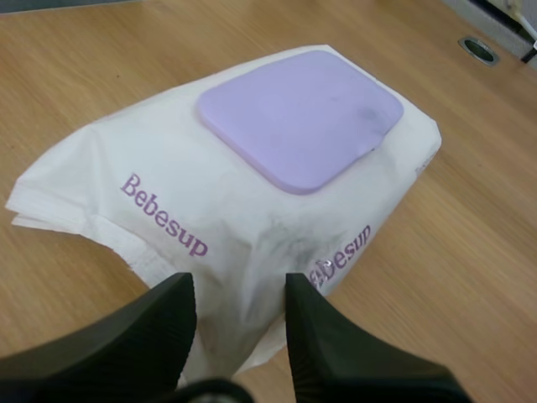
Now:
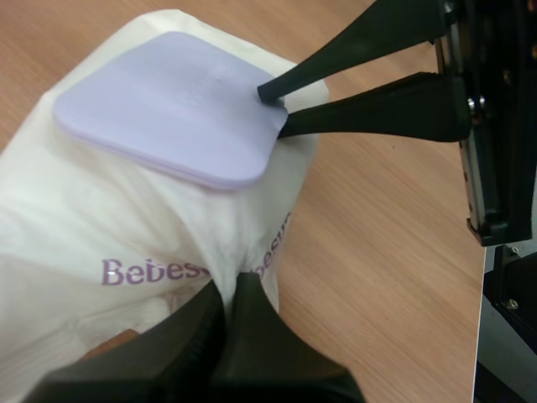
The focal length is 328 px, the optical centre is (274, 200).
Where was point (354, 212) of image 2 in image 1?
[438, 225]
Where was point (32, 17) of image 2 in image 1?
[176, 45]
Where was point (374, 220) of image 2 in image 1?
[458, 234]
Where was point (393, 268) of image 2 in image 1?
[477, 282]
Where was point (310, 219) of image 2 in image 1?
[395, 226]
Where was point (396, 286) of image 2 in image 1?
[480, 300]
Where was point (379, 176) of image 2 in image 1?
[464, 193]
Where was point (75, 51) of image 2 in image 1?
[204, 71]
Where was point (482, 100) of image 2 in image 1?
out of view
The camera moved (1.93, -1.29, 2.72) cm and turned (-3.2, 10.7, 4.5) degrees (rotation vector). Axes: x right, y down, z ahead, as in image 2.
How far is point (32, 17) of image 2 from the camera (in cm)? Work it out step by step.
In image 1: (176, 45)
Lens distortion: small
Without the rotation = (176, 45) rotated by (3.2, -10.7, -4.5) degrees = (86, 19)
Shift in x = 86 - 32 = 54 px
Pixels from centre = 86 - 274 = -188 px
Depth = (focal length × move right - pixels from centre × move ahead) / shift = (328 × 1.93 - (-188) × 2.72) / 54 = (633.04 - (-511.36)) / 54 = 1144.4 / 54 = 21.2 cm
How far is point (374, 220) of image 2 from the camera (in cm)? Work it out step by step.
In image 1: (458, 234)
Lens distortion: small
Without the rotation = (458, 234) rotated by (3.2, -10.7, -4.5) degrees = (385, 203)
Shift in y = 203 - 220 = -17 px
Pixels from centre = 203 - 200 = 3 px
Depth = (focal length × move down - pixels from centre × move ahead) / shift = (328 × (-1.29) - 3 × 2.72) / (-17) = (-423.12 - 8.16) / (-17) = -431.28 / (-17) = 25.4 cm
